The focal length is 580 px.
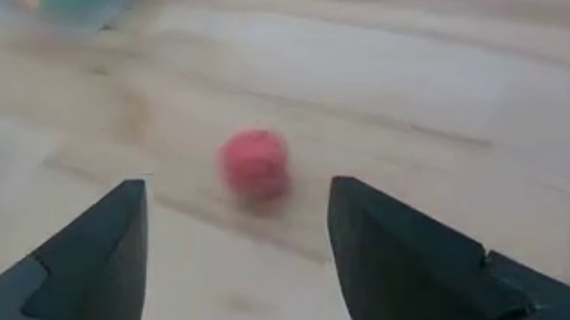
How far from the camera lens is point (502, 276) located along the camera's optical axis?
0.242 feet

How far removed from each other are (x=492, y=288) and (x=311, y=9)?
26.3 centimetres

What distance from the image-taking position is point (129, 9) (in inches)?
13.23

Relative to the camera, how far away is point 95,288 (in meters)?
0.066

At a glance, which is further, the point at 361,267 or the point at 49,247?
the point at 361,267

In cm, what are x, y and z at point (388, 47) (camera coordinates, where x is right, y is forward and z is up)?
(4.9, 29.0, 5.5)

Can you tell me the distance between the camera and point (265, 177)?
227 mm

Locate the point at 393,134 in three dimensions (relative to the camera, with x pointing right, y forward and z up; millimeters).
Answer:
(44, 256, 11)

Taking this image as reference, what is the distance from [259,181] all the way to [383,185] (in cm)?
4.9

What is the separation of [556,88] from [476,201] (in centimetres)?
6.9

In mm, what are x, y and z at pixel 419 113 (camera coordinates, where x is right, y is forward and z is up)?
(56, 262, 21)

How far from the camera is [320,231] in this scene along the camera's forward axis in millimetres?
229

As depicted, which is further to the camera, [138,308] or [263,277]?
[263,277]

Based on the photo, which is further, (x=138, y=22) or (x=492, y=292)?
(x=138, y=22)

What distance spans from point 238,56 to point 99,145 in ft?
0.280

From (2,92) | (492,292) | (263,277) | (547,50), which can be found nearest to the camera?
(492,292)

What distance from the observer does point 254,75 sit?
28.7 cm

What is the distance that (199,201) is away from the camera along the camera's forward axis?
0.797 ft

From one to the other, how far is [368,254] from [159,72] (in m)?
0.227

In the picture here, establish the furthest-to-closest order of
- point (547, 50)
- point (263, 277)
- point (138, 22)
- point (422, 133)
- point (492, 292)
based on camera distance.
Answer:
point (138, 22)
point (547, 50)
point (422, 133)
point (263, 277)
point (492, 292)

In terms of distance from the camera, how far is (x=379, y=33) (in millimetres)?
298

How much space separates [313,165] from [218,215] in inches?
1.77

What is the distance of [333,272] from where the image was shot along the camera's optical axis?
0.218 m
